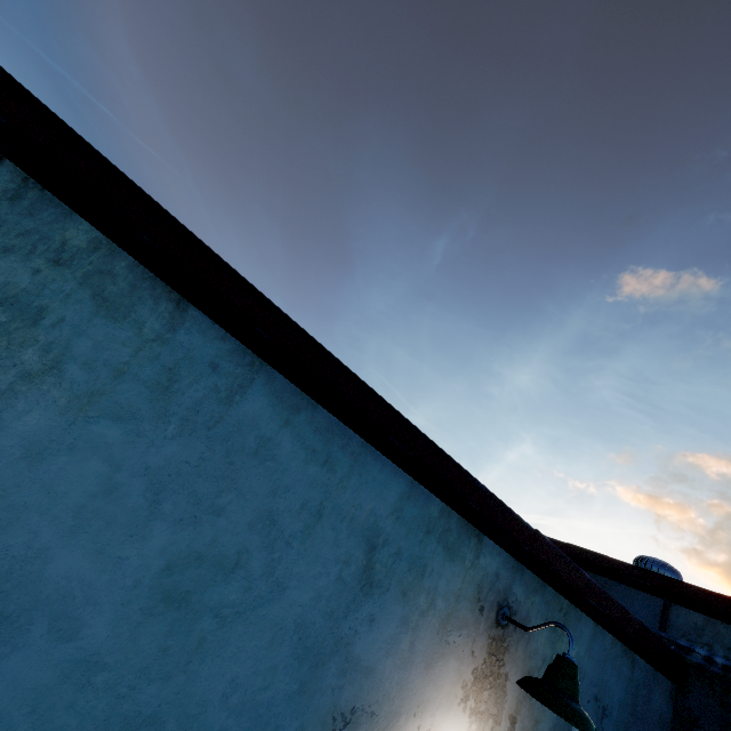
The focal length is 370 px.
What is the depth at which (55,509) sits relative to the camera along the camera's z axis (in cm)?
150

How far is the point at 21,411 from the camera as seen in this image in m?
1.48

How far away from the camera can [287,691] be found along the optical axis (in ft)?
6.22

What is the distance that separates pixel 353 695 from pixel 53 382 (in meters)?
2.26

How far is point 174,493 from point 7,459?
2.07ft

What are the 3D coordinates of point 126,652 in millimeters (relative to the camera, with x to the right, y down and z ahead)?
(-1033, 1240, 1577)

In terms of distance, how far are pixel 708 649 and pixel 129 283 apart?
20.6 feet

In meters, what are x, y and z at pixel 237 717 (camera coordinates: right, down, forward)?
(-0.62, 1.70, 1.77)

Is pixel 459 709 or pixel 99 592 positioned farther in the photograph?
pixel 459 709

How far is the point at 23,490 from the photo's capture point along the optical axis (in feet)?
4.79

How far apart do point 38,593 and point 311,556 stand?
3.82 ft

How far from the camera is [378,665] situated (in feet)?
7.13

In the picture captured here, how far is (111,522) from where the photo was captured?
5.23 feet

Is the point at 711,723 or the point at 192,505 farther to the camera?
the point at 711,723

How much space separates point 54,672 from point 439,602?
2.02 metres

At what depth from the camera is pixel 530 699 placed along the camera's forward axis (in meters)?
2.78

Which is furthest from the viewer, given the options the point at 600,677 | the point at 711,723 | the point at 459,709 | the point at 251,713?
the point at 711,723

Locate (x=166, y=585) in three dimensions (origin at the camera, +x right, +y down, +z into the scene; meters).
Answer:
(-0.91, 1.01, 1.67)

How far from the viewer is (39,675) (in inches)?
56.5

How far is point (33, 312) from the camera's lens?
5.01ft

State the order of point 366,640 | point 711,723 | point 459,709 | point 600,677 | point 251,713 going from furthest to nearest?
point 711,723, point 600,677, point 459,709, point 366,640, point 251,713

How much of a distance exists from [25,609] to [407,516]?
1858mm

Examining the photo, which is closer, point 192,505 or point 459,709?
point 192,505
